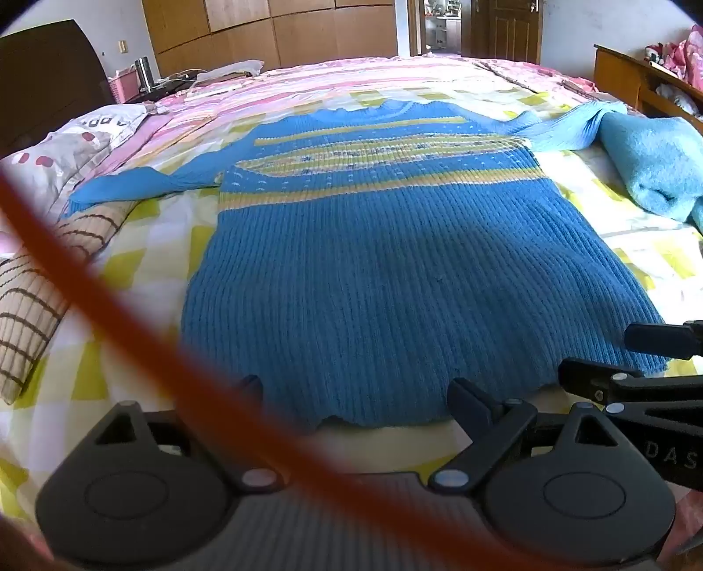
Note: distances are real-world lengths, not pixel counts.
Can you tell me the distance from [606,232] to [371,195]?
0.756 feet

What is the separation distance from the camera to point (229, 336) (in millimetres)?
184

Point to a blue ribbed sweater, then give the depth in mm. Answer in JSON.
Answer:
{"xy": [395, 263], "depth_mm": 215}

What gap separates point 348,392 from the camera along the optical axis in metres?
0.153

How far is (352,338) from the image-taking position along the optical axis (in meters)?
0.173

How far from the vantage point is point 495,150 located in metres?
0.315

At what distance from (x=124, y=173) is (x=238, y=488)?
402 mm

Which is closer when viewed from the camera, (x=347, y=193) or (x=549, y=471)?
(x=549, y=471)

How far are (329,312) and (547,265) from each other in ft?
0.510

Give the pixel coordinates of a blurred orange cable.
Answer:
[148,347]

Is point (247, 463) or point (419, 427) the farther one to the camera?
point (419, 427)

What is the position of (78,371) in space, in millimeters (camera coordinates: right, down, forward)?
(-215, 53, 183)

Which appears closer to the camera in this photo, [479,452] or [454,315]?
[479,452]

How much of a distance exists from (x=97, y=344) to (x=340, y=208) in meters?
0.228

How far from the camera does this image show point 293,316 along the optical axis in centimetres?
18.7

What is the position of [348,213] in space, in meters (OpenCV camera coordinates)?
(-0.004, -0.073, 0.255)

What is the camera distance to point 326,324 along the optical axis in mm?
179

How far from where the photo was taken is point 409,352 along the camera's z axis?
0.169 meters

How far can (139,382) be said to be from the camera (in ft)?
0.559
